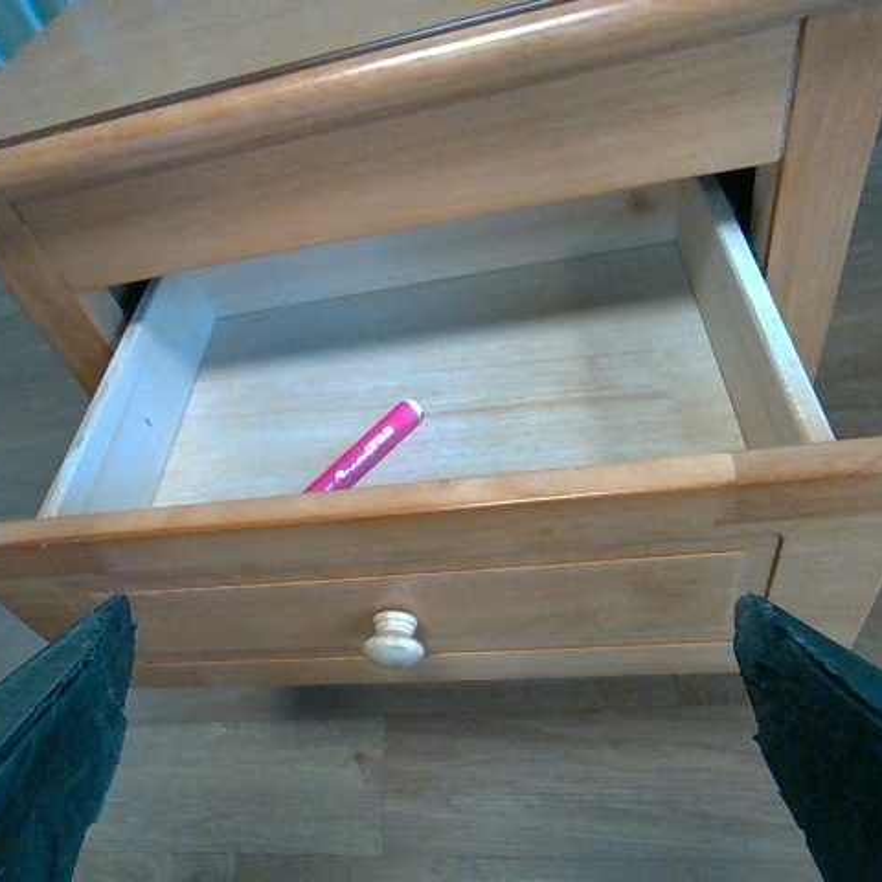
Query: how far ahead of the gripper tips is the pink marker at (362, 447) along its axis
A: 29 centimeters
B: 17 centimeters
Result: A
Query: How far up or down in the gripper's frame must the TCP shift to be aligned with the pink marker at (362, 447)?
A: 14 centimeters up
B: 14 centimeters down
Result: B
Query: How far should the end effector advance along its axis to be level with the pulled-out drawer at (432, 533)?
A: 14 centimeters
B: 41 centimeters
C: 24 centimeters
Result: A
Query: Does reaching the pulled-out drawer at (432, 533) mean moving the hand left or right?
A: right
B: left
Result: A
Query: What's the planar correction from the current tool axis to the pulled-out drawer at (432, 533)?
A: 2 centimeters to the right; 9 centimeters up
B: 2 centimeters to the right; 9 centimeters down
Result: B
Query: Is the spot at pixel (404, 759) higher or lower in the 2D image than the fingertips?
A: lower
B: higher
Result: A
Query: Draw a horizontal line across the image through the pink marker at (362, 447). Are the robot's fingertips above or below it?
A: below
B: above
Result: A
